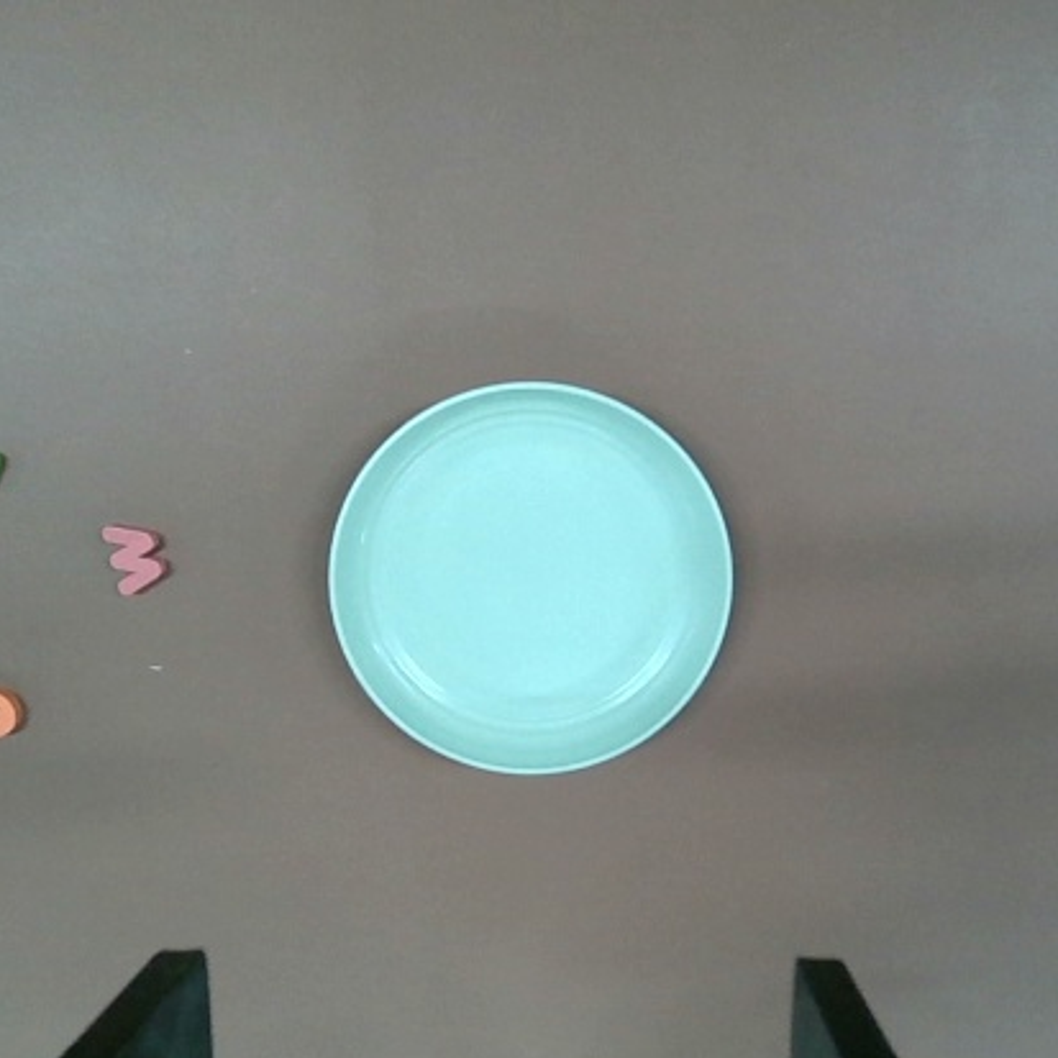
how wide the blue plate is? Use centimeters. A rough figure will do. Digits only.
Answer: 20
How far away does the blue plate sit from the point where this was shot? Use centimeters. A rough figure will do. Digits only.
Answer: 51
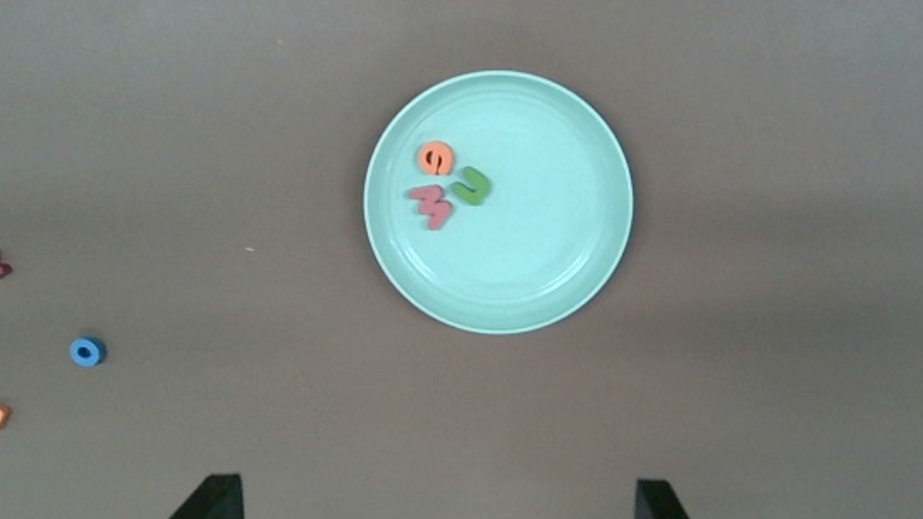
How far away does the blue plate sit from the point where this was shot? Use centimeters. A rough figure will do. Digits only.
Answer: 52
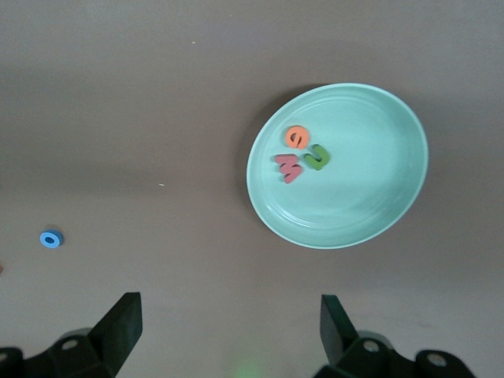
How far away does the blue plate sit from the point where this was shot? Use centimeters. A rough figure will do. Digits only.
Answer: 38
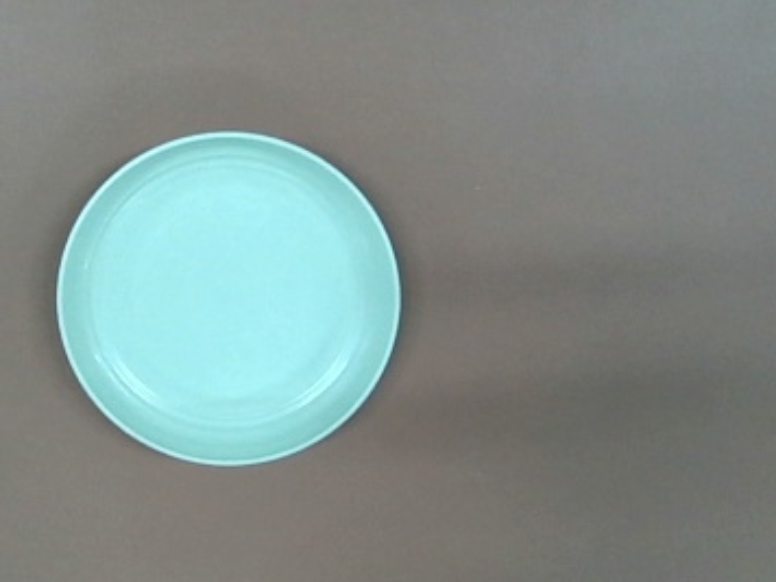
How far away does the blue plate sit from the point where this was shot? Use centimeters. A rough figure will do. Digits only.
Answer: 51
